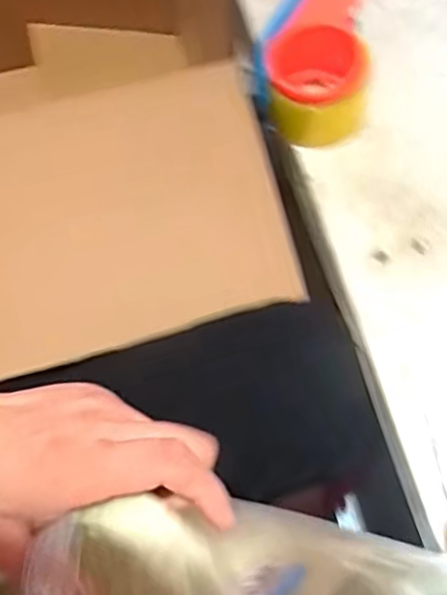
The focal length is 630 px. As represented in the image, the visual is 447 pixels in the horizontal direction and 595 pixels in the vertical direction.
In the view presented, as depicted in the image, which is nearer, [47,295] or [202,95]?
[202,95]

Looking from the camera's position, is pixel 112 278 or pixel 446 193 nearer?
pixel 446 193

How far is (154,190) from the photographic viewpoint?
0.606 metres

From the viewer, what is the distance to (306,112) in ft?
1.771

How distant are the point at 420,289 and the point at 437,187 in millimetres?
95

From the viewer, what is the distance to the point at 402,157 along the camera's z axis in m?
0.554

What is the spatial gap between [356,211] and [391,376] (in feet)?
0.462

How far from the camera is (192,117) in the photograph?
56.3 centimetres

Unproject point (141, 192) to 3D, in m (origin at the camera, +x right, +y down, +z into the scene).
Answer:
(-0.074, -0.092, 0.606)

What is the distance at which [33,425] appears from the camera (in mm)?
277

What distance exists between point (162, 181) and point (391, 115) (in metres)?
0.213

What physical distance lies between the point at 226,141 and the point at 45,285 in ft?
0.750

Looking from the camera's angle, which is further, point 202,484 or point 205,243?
point 205,243

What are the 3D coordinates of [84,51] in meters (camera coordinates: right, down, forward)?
(-0.206, -0.362, 1.041)

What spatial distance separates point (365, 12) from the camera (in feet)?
2.008

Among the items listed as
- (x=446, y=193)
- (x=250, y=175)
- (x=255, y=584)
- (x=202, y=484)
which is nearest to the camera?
(x=255, y=584)

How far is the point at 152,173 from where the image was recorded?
0.596 metres

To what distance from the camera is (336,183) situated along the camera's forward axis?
21.89 inches

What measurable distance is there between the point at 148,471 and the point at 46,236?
0.415m

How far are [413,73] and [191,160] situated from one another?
0.706ft

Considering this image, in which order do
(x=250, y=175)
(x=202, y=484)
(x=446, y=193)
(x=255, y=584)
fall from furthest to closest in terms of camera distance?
(x=250, y=175)
(x=446, y=193)
(x=202, y=484)
(x=255, y=584)

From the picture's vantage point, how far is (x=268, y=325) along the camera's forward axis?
472 millimetres

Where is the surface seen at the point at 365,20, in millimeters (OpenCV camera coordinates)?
(132, -248, 609)
